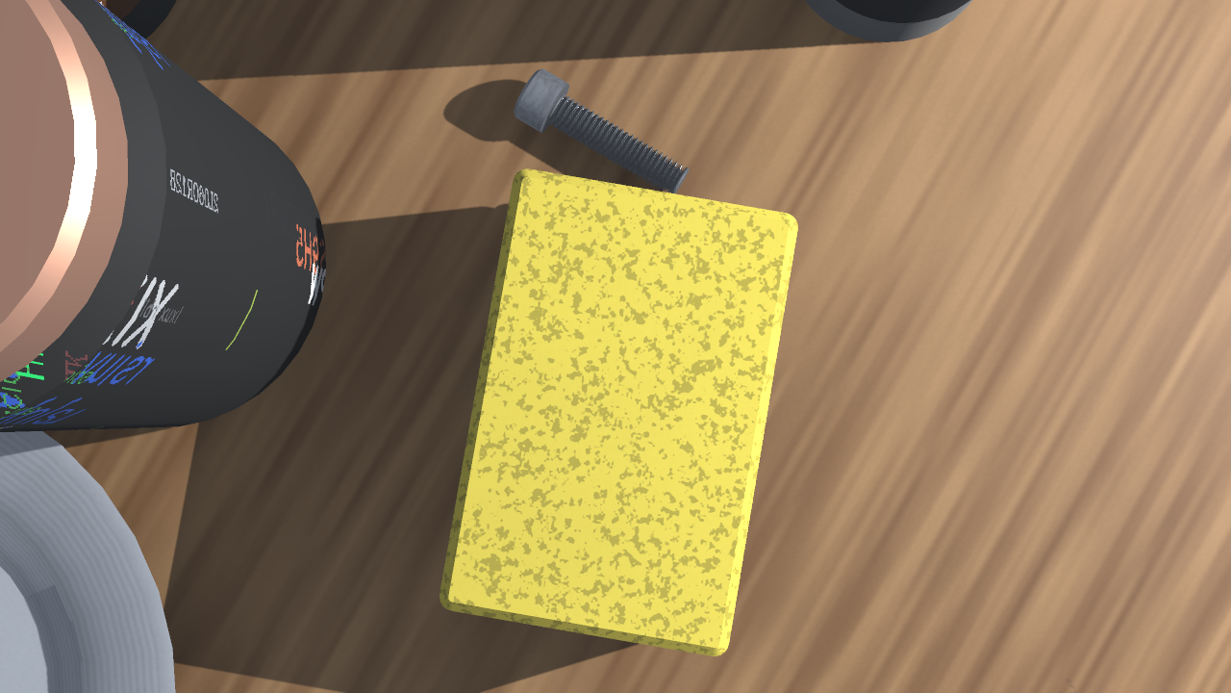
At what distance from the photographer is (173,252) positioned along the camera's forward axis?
19.5 cm

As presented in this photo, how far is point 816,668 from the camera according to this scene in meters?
0.294

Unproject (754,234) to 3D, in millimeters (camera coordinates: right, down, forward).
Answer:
(27, -22, 258)

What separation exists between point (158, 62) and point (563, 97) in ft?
0.349

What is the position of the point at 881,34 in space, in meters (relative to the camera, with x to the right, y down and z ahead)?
(0.060, -0.070, 0.295)

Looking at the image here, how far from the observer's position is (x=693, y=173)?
0.299m

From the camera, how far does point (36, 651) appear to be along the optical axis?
0.951 feet

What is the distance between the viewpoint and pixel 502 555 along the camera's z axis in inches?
10.03

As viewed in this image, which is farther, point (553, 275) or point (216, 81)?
point (216, 81)

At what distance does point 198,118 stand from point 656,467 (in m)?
0.106

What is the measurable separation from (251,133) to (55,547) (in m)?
0.102

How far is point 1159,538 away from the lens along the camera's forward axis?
295 millimetres

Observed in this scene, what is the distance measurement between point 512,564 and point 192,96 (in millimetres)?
104

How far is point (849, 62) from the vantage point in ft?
0.986

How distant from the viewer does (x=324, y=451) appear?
296 millimetres

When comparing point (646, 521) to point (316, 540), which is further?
point (316, 540)

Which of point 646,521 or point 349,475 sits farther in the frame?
point 349,475
